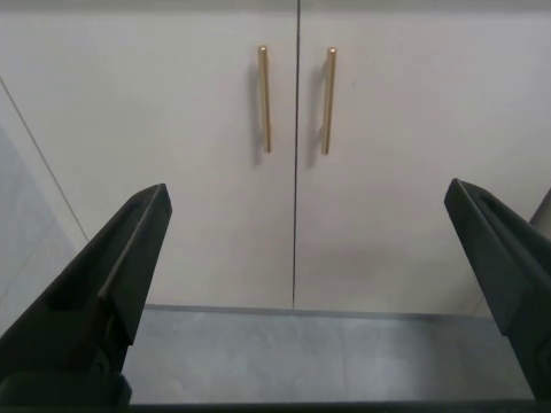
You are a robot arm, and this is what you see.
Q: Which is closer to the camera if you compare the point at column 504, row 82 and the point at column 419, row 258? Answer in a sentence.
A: The nearer one is the point at column 504, row 82.
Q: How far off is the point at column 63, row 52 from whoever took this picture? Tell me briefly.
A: Roughly 48.1 cm.
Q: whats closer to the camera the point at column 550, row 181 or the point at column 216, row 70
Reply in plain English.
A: The point at column 216, row 70, by the look of it.
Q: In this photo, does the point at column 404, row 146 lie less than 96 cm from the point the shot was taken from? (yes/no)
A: Yes
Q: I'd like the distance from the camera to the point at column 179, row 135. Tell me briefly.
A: Roughly 55.7 cm.
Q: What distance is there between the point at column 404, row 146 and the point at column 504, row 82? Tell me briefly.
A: Around 14.7 cm, point to point.
